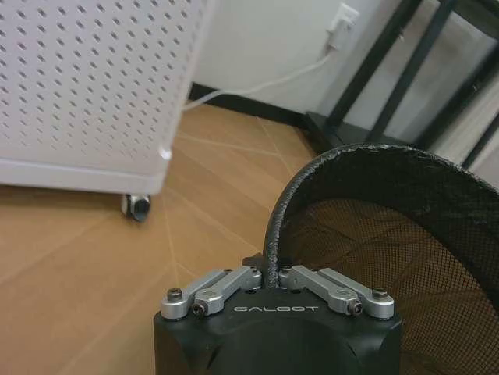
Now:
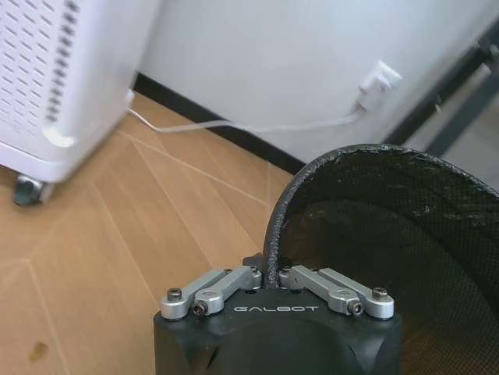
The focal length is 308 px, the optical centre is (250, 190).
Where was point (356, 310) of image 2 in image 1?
moved
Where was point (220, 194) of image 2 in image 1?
[247, 159]
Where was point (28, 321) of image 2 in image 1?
hidden
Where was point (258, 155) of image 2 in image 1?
[249, 114]
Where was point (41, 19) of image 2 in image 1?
[167, 54]
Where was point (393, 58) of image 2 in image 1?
out of view
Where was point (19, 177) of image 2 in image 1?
[131, 198]
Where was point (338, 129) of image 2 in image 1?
[314, 72]
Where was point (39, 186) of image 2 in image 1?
[148, 200]
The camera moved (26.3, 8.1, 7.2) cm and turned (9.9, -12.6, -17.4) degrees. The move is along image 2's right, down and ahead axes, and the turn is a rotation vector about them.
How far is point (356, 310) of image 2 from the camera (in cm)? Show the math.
In image 1: it moved, so can't triangulate
Depth by eye ~ 12.7 cm
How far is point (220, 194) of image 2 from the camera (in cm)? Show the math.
In image 1: (247, 159)
Lens distortion: small
Corrected for the turn = (247, 159) rotated by (-9.9, 12.6, 17.4) degrees = (316, 223)
Disparity in x = 316 - 220 = 96 px
Pixels from centre = 316 - 250 = 66 px
Depth = (focal length * move right - pixels from centre * move ahead) / disparity = (308 * 26.3 - 66 * 7.2) / 96 = (8100.4 - 475.2) / 96 = 7625.2 / 96 = 79.4 cm
